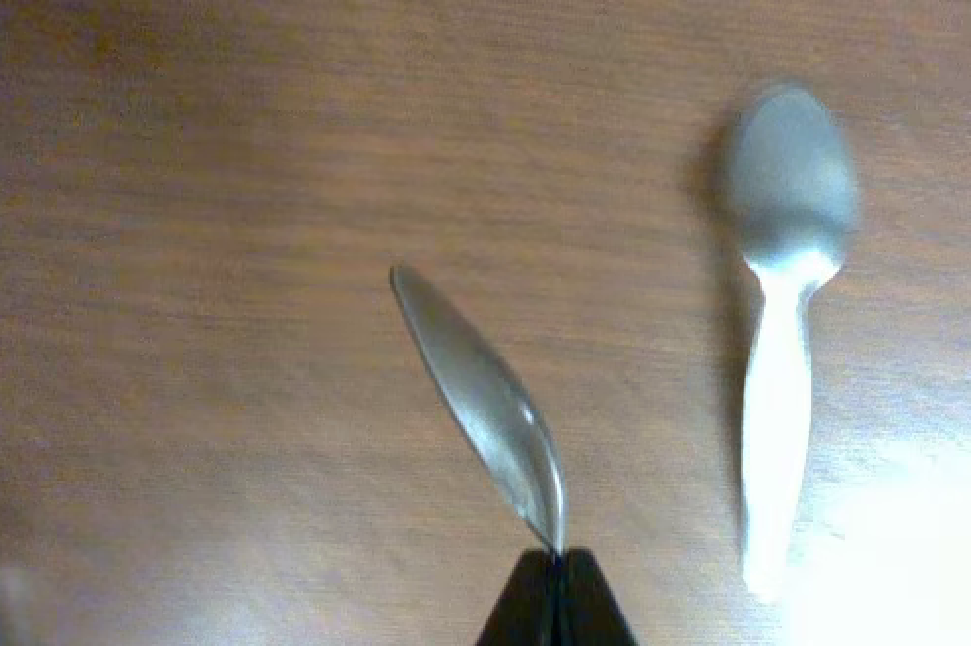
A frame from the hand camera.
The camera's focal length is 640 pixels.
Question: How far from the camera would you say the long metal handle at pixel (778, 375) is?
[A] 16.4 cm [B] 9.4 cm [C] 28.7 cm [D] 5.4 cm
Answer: [A] 16.4 cm

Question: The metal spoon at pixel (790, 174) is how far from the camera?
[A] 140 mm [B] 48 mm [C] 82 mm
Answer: [A] 140 mm

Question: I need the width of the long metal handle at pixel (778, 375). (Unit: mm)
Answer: 17 mm

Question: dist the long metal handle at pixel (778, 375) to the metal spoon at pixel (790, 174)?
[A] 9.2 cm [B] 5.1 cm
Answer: [B] 5.1 cm

